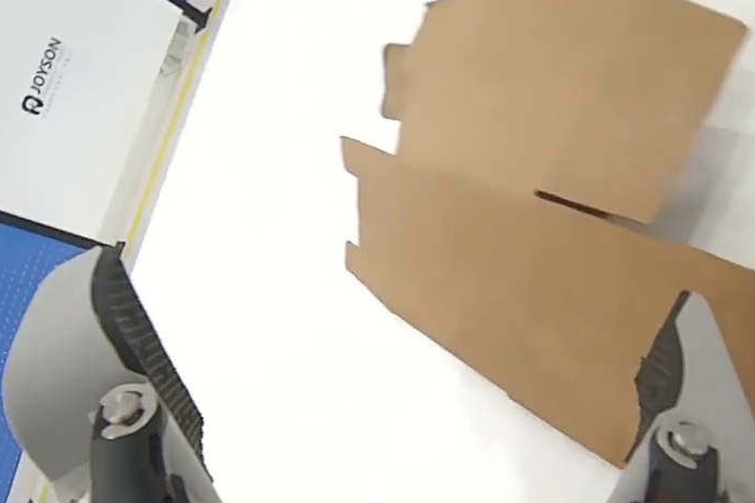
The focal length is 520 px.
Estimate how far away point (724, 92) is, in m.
0.184
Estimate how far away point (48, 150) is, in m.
2.504
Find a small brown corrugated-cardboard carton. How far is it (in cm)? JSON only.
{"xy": [548, 107], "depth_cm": 17.6}
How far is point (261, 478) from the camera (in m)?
0.305
